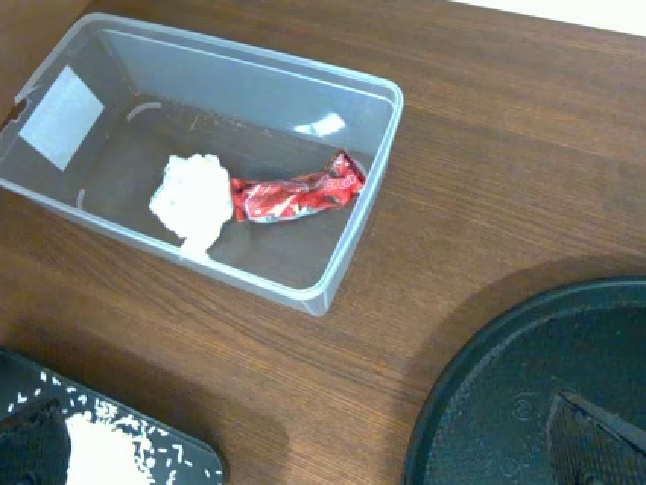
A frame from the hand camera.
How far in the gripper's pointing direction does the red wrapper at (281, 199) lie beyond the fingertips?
Approx. 13.2 inches.
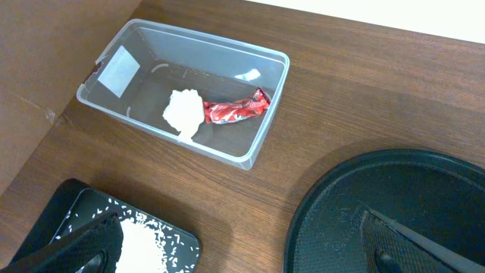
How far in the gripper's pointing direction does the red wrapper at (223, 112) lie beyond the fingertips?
Approx. 13.3 inches.
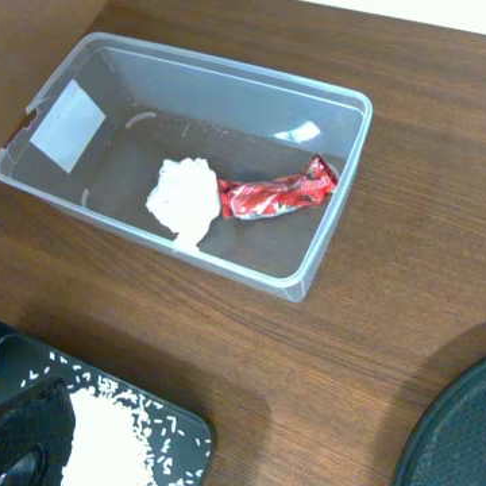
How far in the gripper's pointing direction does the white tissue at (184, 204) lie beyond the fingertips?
Approx. 13.6 inches.
